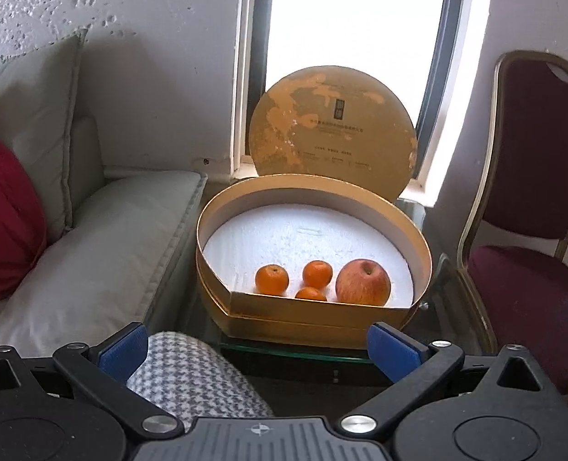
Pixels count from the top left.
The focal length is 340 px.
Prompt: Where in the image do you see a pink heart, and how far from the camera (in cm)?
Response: I can't see the pink heart here.

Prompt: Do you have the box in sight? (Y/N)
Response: Y

